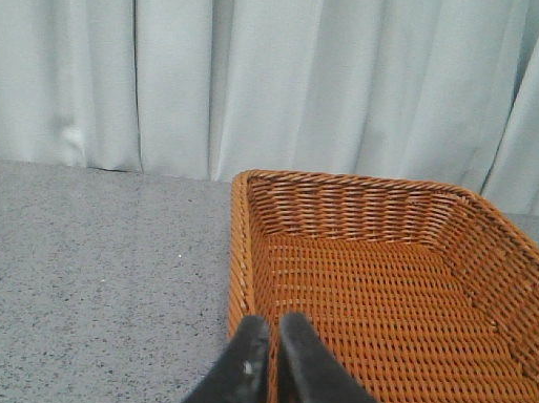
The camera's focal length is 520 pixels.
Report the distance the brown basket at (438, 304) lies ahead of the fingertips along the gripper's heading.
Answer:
27.2 cm
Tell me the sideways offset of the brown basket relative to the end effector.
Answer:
right: 13.8 cm
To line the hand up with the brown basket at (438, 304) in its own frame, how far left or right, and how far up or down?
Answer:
right: 13.8 cm, then down: 13.2 cm
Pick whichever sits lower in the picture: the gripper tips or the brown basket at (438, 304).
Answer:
the gripper tips
